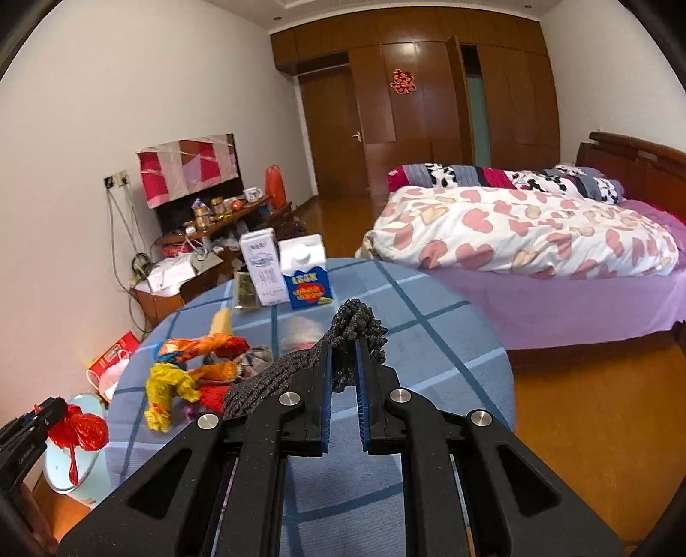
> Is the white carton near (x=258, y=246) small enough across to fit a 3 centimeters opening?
no
